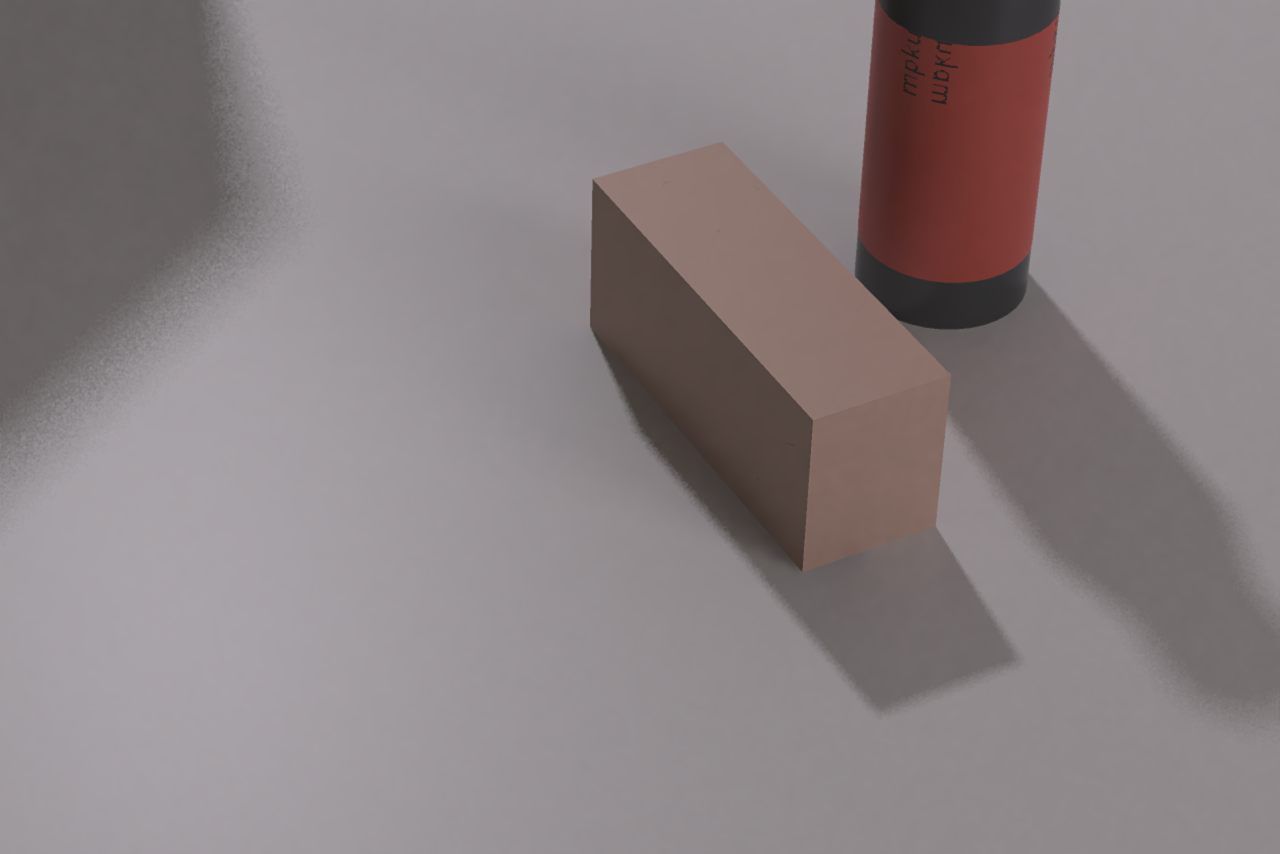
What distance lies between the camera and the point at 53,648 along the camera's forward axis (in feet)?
2.510

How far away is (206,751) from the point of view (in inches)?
29.16

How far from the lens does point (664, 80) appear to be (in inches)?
37.56

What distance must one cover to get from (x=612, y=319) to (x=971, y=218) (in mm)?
93

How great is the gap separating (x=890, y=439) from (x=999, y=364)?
8.5 centimetres

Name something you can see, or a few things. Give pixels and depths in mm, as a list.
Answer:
- block (768, 355): 781 mm

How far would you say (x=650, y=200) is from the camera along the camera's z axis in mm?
828

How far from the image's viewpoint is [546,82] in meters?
0.952

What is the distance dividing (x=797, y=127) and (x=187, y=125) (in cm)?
16.8

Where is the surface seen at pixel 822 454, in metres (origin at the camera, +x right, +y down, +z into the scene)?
(0.042, 0.006, 0.771)

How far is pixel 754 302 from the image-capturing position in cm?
79.7

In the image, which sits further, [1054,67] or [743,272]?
[1054,67]

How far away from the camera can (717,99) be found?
0.947 meters

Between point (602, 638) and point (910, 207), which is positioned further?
point (910, 207)

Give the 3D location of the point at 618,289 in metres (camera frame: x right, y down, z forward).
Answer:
(-0.005, -0.034, 0.840)

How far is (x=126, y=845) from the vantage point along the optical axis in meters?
0.718

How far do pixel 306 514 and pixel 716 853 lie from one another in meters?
0.145

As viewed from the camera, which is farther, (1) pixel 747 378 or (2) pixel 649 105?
(2) pixel 649 105
